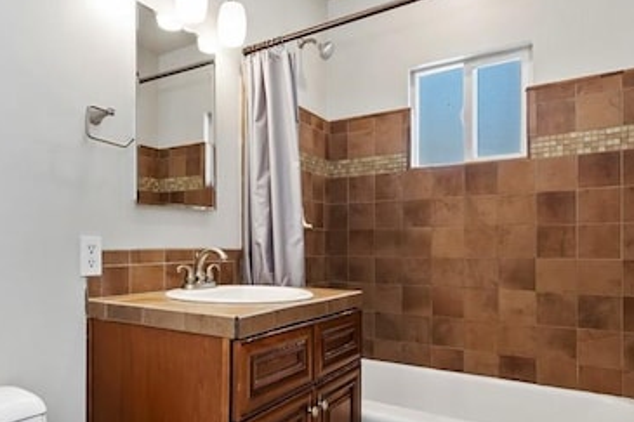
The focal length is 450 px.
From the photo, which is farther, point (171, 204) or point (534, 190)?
point (534, 190)

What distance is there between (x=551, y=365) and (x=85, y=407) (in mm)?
2106

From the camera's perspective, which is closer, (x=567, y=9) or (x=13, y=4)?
(x=13, y=4)

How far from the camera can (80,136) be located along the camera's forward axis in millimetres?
1320

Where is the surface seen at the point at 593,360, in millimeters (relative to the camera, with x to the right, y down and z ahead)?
(1249, 702, 2255)

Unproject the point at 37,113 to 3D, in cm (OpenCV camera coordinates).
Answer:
(-79, -27, 120)

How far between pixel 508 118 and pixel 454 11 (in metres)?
0.64

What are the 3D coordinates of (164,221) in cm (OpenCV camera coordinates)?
(-57, 4, 161)

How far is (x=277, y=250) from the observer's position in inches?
78.2

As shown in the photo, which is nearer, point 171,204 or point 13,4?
point 13,4

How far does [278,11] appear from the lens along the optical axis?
7.92ft

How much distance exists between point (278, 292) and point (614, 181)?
164 cm

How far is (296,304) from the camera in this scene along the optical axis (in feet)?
4.36

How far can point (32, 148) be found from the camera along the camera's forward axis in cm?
118

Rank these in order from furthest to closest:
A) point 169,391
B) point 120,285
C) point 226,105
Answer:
1. point 226,105
2. point 120,285
3. point 169,391

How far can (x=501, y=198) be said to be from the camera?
8.07 ft

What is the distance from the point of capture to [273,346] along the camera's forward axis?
3.97ft

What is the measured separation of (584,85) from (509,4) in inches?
21.9

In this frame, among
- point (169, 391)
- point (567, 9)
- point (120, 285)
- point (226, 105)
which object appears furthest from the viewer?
point (567, 9)

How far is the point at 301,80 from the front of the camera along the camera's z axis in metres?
2.61

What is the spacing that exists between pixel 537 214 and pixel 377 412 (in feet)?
4.15

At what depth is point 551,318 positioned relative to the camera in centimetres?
234

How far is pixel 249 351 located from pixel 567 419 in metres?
1.81
